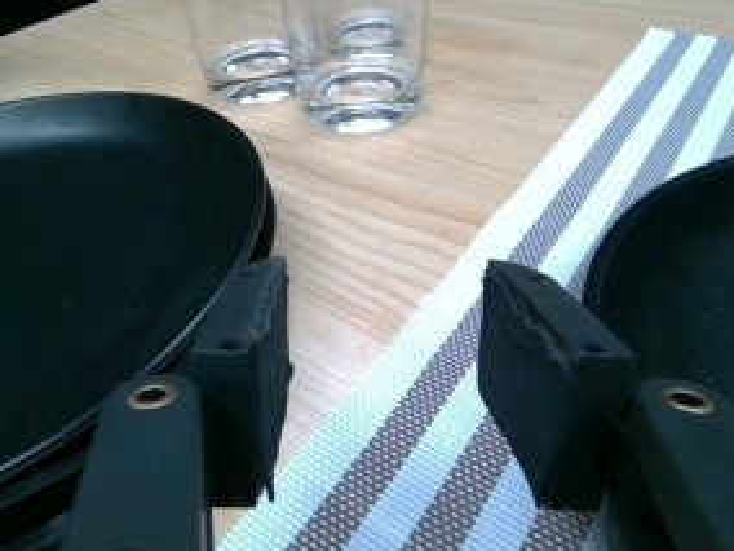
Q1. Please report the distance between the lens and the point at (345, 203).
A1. Close to 239 mm.

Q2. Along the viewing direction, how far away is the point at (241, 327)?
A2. Approximately 79 mm.

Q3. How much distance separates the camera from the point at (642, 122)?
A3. I'd say 273 mm.

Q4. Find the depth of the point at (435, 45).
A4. I'd estimate 363 mm.

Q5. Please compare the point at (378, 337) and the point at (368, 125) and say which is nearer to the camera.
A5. the point at (378, 337)

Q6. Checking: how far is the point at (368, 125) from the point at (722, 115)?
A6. ~167 mm

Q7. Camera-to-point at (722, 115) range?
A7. I'd say 273 mm.

